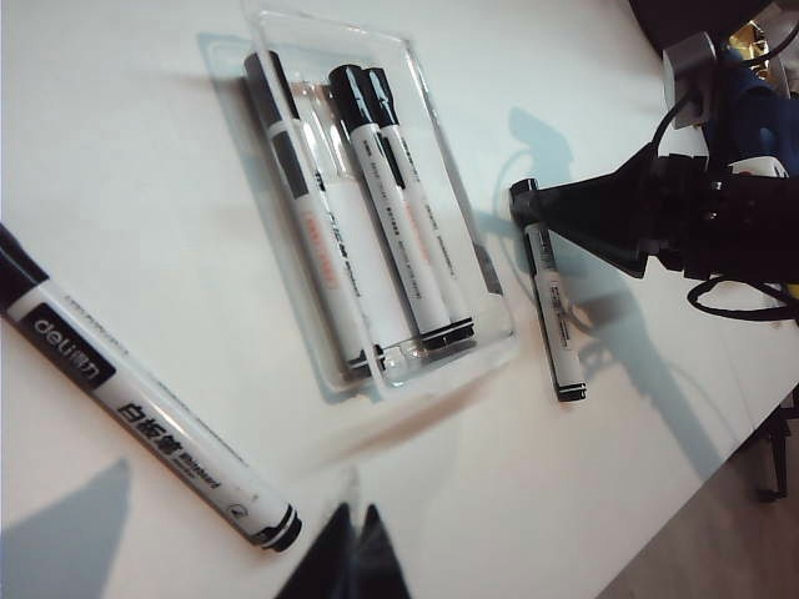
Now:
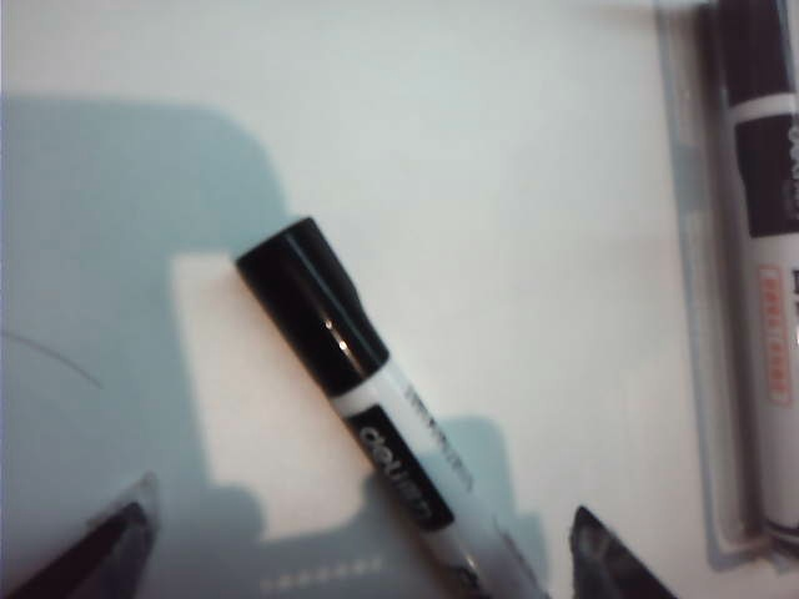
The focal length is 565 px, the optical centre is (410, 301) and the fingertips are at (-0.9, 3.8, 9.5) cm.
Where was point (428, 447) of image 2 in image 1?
[88, 329]
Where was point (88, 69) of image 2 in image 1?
out of view
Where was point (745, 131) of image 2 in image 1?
[275, 141]
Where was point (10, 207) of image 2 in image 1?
out of view
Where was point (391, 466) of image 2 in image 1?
[62, 343]
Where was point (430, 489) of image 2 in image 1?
[94, 354]
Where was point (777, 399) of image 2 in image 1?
[330, 286]
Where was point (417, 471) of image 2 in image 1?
[83, 343]
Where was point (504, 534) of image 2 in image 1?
[159, 382]
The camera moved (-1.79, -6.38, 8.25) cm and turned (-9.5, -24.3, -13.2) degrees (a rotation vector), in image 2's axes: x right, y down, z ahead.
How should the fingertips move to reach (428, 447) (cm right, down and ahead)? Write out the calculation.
Same point in image 1: (88, 329)
Lens distortion: small
Without the rotation = (88, 329) rotated by (9.5, 24.3, 13.2) degrees = (365, 197)
Disparity in y = 197 − 447 = -250 px
Pixels from centre = 197 − 301 = -104 px
Depth = (focal length × move down − pixels from centre × move ahead) ÷ disparity = (565 × (-6.38) − (-104) × 8.25) ÷ (-250) = (-3604.7 − (-858)) ÷ (-250) = -2746.7 ÷ (-250) = 11.0 cm
Right of the camera = (x − centre x) × depth ÷ focal length = (428 − 410) × 11.0 ÷ 565 = 0.4 cm
Down from the camera = (y − centre y) × depth ÷ focal length = (447 − 301) × 11.0 ÷ 565 = 2.8 cm
From the fingertips = (right, down, depth) − fingertips = (0.4, 2.8, 11.0) − (-0.9, 3.8, 9.5) = (1.3, -1.0, 1.5) cm
Would closing now pinch that exact spot? no
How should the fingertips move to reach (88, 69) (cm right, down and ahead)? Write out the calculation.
Same point in image 1: out of view, so can't triangulate
Depth by eye ≈ 10.3 cm
Right of the camera = (x − centre x) × depth ÷ focal length = (88 − 410) × 10.3 ÷ 565 = -5.9 cm
Down from the camera = (y − centre y) × depth ÷ focal length = (69 − 301) × 10.3 ÷ 565 = -4.2 cm
From the fingertips = (right, down, depth) − fingertips = (-5.9, -4.2, 10.3) − (-0.9, 3.8, 9.5) = (-5.0, -8.0, 0.8) cm
Would closing now pinch that exact spot? no
